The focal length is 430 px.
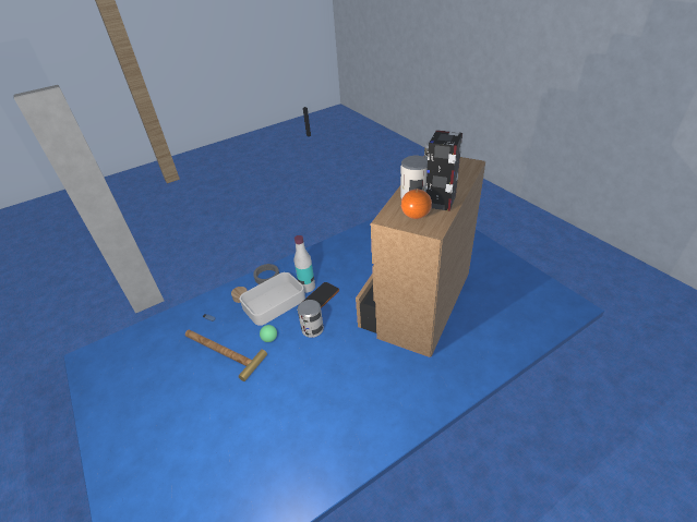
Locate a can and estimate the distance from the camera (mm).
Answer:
[413, 173], 1105 mm

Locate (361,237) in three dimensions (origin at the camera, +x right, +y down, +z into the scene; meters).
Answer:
(0.056, -0.102, 1.829)

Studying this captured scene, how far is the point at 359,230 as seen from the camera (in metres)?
1.86

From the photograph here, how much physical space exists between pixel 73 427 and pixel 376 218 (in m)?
1.94

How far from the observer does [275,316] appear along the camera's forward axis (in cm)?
150.8

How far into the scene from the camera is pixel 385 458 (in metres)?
1.12

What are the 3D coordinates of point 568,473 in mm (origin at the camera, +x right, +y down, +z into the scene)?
(913, 880, 1801)

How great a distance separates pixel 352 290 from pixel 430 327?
1.340 ft

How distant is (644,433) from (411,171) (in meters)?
1.70

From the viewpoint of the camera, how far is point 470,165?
130.8 centimetres

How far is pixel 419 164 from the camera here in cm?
111.0

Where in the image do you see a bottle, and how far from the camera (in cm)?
[303,265], 151.2 cm

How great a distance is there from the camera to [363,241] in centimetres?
180.5

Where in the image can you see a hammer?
(230,354)

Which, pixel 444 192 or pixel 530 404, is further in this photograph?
pixel 530 404

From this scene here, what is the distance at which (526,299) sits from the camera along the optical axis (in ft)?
4.92

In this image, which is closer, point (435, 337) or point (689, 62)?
point (435, 337)

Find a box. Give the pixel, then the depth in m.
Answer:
(443, 168), 1.062 m

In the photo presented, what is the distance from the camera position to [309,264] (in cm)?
152.4

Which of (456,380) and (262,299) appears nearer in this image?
(456,380)

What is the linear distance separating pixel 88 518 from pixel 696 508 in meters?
2.42
